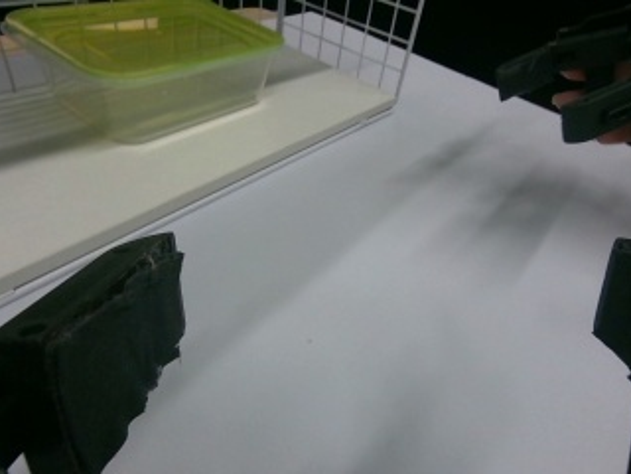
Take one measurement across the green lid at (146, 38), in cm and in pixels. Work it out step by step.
True size ≈ 14.8 cm
Edges: (41, 46), (272, 30)
Size in the image = √((272 - 41)² + (46 - 30)²) = 232 px
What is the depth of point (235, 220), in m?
0.258
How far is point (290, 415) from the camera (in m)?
0.176
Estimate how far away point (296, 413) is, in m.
0.177
